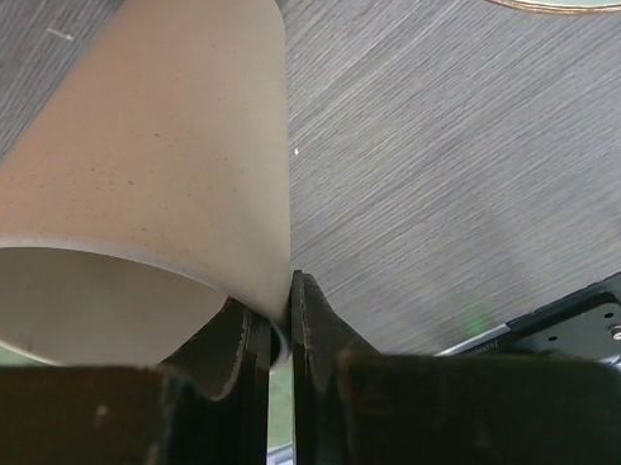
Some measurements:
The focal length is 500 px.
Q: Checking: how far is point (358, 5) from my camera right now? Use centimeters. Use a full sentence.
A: Measured from the camera, point (358, 5) is 20.1 cm away.
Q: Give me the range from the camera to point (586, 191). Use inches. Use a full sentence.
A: Measured from the camera, point (586, 191) is 11.0 in away.
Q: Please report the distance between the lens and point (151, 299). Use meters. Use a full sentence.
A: Point (151, 299) is at a depth of 0.162 m.
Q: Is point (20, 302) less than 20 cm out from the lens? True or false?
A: true
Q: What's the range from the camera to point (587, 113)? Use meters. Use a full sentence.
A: Point (587, 113) has a depth from the camera of 0.241 m.
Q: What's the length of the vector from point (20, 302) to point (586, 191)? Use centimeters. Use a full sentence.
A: The distance of point (20, 302) from point (586, 191) is about 27.6 cm.
